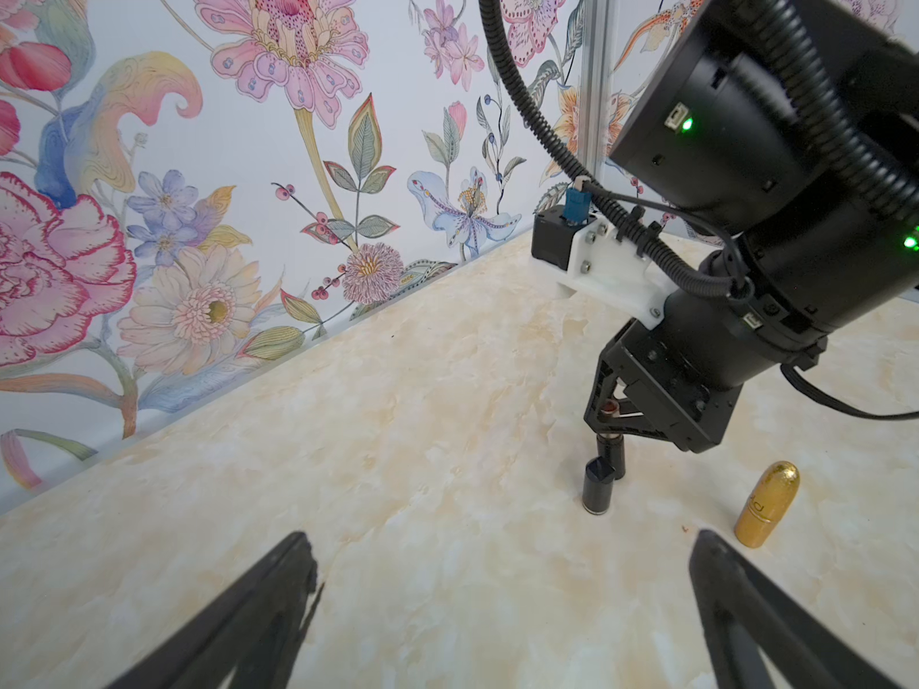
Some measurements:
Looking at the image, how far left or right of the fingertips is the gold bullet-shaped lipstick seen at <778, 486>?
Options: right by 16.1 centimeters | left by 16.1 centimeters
right by 16.1 centimeters
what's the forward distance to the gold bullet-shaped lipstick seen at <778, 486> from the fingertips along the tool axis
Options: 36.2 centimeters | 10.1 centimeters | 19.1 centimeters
10.1 centimeters
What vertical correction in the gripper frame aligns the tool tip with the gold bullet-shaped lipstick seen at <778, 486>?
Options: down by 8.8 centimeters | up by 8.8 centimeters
down by 8.8 centimeters
